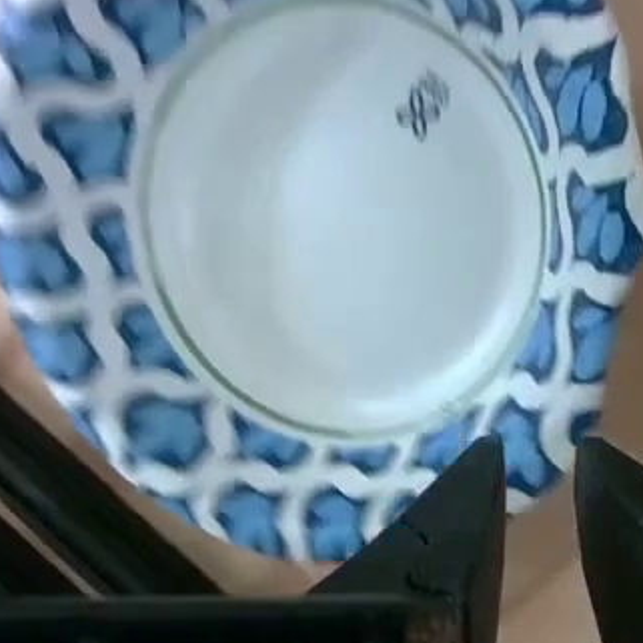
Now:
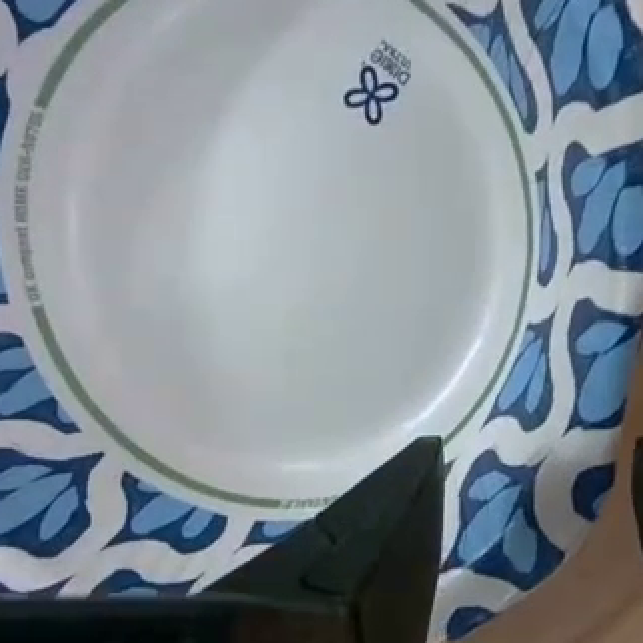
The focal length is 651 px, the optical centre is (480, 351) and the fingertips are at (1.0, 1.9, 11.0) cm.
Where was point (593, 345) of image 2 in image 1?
[585, 323]
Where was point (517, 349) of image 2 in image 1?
[533, 319]
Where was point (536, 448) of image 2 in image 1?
[544, 397]
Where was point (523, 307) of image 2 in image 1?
[538, 286]
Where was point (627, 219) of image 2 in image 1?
[609, 235]
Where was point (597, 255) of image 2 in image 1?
[589, 258]
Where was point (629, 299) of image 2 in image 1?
[610, 294]
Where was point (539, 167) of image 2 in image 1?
[550, 181]
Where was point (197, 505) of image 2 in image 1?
[286, 435]
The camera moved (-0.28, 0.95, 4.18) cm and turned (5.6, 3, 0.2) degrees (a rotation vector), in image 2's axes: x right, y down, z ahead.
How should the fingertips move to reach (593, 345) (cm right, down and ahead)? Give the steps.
In image 1: (585, 323)
Lens distortion: small
Without the rotation = (585, 323) rotated by (-5.6, -3, -0.2) degrees = (550, 386)
Disparity in x = 550 − 593 = -43 px
Pixels from centre = 550 − 480 = 70 px
Depth = (focal length × move right − pixels from centre × move ahead) ÷ disparity = (651 × (-0.28) − 70 × 4.18) ÷ (-43) = (-182.28 − 292.6) ÷ (-43) = -474.88 ÷ (-43) = 11.0 cm
Right of the camera = (x − centre x) × depth ÷ focal length = (593 − 480) × 11.0 ÷ 651 = 1.9 cm
Down from the camera = (y − centre y) × depth ÷ focal length = (345 − 351) × 11.0 ÷ 651 = -0.1 cm
Offset = (right, down, depth) − fingertips = (1.9, -0.1, 11.0) − (1.0, 1.9, 11.0) = (0.9, -2.0, 0.0) cm
Is that point where the fingertips would close? no
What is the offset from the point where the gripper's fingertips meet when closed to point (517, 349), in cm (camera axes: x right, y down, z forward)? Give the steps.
In image 1: (533, 319)
Lens distortion: small
Without the rotation = (533, 319) rotated by (-5.6, -3, -0.2) degrees = (499, 383)
Disparity in y = 383 − 349 = 34 px
Pixels from centre = 383 − 351 = 32 px
Depth = (focal length × move down − pixels from centre × move ahead) ÷ disparity = (651 × 0.95 − 32 × 4.18) ÷ 34 = (618.45 − 133.76) ÷ 34 = 484.69 ÷ 34 = 14.3 cm
Right of the camera = (x − centre x) × depth ÷ focal length = (517 − 480) × 14.3 ÷ 651 = 0.8 cm
Down from the camera = (y − centre y) × depth ÷ focal length = (349 − 351) × 14.3 ÷ 651 = 0.0 cm
Offset = (right, down, depth) − fingertips = (0.8, 0.0, 14.3) − (1.0, 1.9, 11.0) = (-0.2, -1.9, 3.3) cm
Is that point where the fingertips would close? no
